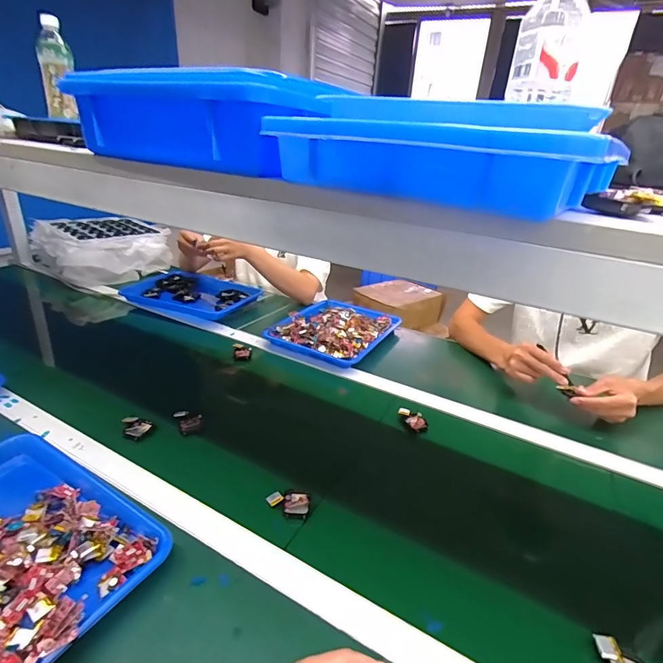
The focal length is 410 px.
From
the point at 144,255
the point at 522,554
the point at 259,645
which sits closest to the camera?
the point at 259,645

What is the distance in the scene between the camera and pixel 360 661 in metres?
0.332

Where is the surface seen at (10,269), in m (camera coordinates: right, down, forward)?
(-1.150, -0.222, 1.460)

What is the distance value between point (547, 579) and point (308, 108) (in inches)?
43.12

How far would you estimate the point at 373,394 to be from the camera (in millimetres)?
784

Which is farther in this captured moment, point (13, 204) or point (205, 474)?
point (13, 204)

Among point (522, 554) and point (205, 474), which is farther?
point (522, 554)

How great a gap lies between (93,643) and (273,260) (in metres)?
0.887

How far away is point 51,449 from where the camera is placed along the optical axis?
594 mm

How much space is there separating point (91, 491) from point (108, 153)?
0.423 metres

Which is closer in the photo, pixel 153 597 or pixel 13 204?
pixel 153 597

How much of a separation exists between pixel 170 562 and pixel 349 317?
0.705 m

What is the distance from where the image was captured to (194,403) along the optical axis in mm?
1474

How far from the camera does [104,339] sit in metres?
1.349

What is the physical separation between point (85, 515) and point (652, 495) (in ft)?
2.889

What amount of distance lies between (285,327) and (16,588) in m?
0.643

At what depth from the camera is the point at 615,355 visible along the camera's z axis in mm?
906

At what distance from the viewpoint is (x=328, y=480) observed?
1.203 meters

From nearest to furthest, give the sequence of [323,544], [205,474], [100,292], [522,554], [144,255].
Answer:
[323,544] → [205,474] → [522,554] → [100,292] → [144,255]

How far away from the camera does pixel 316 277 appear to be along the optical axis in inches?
45.76

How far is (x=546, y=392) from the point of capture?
0.913 m

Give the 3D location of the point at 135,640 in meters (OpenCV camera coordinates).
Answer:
(-0.186, 0.293, 0.386)

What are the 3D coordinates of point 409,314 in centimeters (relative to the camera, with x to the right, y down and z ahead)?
(47.2, -10.4, 245.7)
